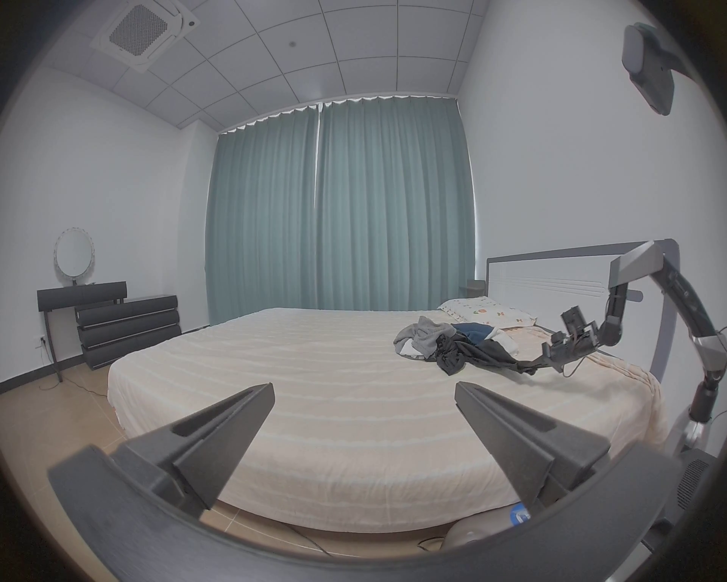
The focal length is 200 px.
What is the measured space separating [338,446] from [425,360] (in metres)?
0.47

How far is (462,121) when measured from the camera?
1.67 meters

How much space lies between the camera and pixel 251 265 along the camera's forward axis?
2.14 meters

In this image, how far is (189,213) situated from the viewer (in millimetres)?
1901

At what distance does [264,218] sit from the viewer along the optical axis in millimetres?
2071

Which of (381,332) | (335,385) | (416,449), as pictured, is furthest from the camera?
(381,332)

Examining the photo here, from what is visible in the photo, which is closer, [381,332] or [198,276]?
[381,332]

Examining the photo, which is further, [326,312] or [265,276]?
[265,276]

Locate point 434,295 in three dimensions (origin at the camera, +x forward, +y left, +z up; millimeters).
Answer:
(1940, -742, -55)

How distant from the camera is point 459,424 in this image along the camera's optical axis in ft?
1.16

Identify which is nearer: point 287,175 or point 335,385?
point 335,385

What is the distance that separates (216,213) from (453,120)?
10.395ft

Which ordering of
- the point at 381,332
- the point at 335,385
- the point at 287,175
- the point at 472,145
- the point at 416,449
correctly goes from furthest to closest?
the point at 287,175 → the point at 472,145 → the point at 381,332 → the point at 335,385 → the point at 416,449

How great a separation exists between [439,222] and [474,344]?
57.68 inches

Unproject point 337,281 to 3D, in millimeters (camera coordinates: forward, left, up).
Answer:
(2027, 252, 93)

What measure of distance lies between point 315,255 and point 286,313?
721mm

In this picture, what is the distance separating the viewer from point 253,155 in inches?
79.46

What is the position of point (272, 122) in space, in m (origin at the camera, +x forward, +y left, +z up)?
(1.948, 1.185, 2.216)

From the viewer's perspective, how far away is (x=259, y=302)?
2169 millimetres

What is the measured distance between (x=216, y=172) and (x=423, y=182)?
275.3 cm

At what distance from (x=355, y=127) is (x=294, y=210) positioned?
1192 mm

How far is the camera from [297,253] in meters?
2.06

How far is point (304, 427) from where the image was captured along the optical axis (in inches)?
14.44
